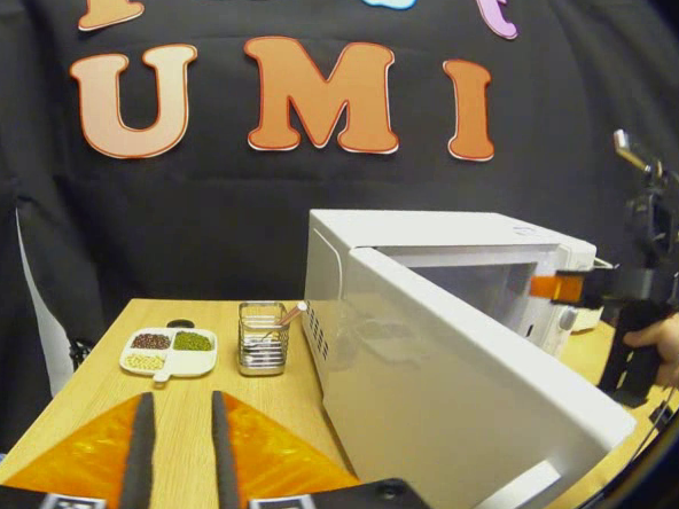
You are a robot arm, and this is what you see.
Is the door at (458, 396) further away from the camera than the spot at pixel (75, 197)? Format: JSON

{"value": false}

Work out how far the spot at pixel (402, 147) is from the camera's viewpoint. Answer in cm. Format: JSON

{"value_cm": 86.9}

What's the range from the camera to the spot at pixel (356, 149)? Answer in cm. Format: JSON

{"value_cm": 83.7}

how far is the spot at pixel (169, 14) from the door at (458, 396) in real life
Answer in cm. Format: JSON

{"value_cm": 96.8}

Along the viewing direction, how far away is the spot at pixel (162, 148)? Answer in cm. Format: JSON

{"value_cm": 73.2}

How far away from the viewer does the spot at pixel (26, 271) sit? Answer in cm. Format: JSON

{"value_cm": 72.8}

What's the camera's distance to the spot at pixel (169, 14)? Answer in cm. Format: JSON

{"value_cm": 63.8}

depth from camera for the spot at pixel (321, 77)
Answer in cm. Format: JSON

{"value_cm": 76.8}

